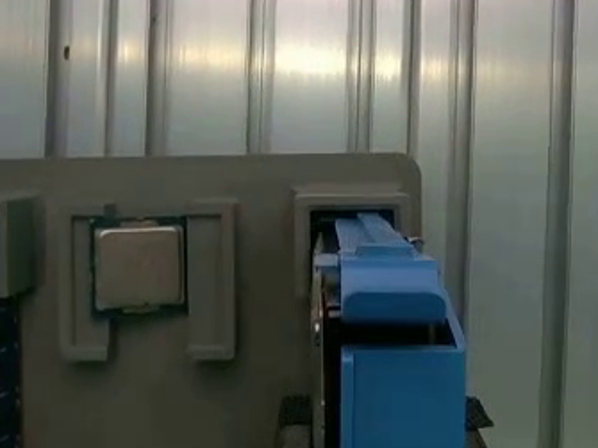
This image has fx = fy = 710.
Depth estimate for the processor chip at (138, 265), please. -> 27 cm
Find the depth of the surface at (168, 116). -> 28 cm
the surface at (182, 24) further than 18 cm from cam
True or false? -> true
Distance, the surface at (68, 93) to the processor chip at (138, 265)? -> 8 cm
